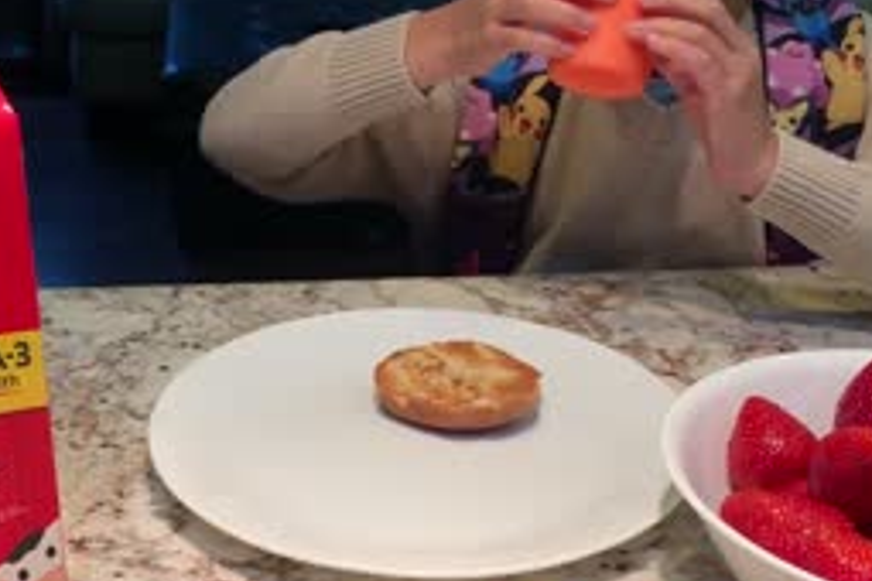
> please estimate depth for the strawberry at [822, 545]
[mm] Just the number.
867
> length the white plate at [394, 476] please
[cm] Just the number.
22.5
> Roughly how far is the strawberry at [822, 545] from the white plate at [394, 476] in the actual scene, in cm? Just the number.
20.4
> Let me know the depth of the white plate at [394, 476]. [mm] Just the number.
991
